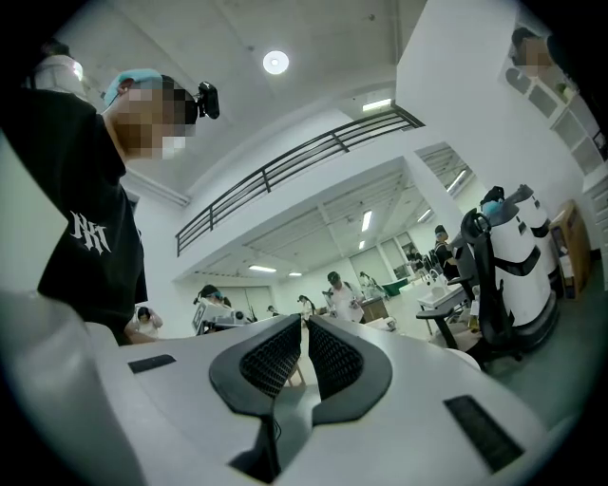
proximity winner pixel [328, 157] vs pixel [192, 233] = pixel [328, 157]
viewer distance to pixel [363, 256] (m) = 6.4
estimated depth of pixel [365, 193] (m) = 2.8
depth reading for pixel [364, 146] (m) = 1.8
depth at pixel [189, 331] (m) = 2.7
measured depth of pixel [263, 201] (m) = 2.2
